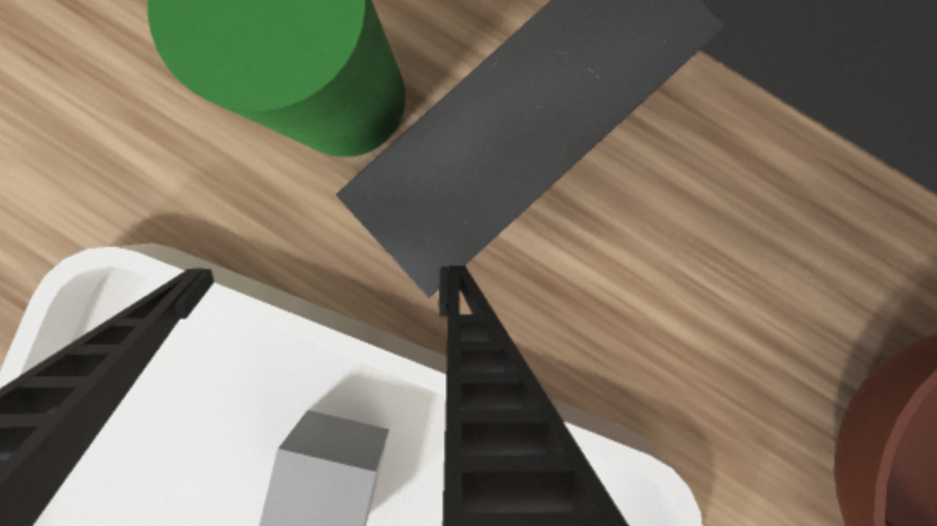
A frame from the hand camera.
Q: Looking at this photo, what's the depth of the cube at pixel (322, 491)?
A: About 15.4 centimeters
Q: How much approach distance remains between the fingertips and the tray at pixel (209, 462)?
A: About 1.8 centimeters
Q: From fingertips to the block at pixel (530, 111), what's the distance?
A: About 7.5 centimeters
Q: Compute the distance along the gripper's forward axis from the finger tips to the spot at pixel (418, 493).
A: About 1.3 centimeters
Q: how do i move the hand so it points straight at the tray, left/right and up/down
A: Left: 5.6 centimeters, down: 9.3 centimeters
